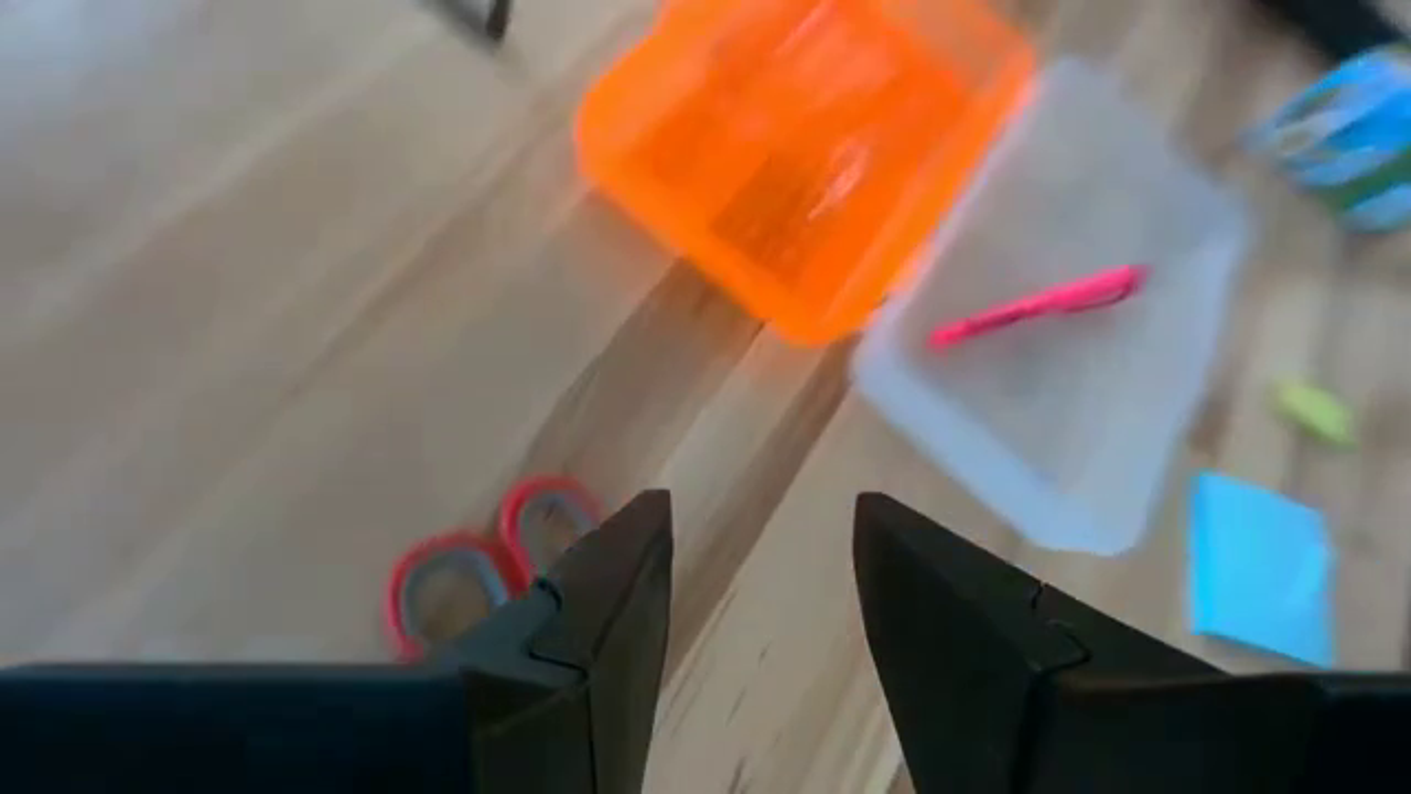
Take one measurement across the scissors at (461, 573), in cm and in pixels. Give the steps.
Actual size ≈ 7.5 cm
Opposite edges: (386, 620), (590, 494)
Size in the image = √((590 - 386)² + (620 - 494)²) = 240 px
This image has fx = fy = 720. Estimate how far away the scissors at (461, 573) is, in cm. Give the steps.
Depth = focal length × actual size / size in the image = 720 × 7.5 / 240 = 22.5 cm
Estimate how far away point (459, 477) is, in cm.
23.9
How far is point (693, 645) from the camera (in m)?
0.25
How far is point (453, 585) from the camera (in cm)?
22.9
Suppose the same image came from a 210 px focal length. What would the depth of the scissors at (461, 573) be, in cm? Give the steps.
Depth = focal length × actual size / size in the image = 210 × 7.5 / 240 = 6.6 cm
